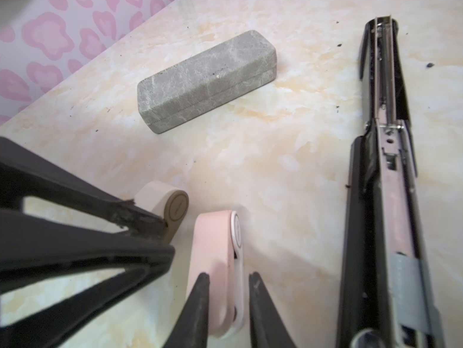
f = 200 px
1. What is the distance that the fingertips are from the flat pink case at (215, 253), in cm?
about 1.7 cm
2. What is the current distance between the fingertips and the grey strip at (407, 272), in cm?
about 8.0 cm
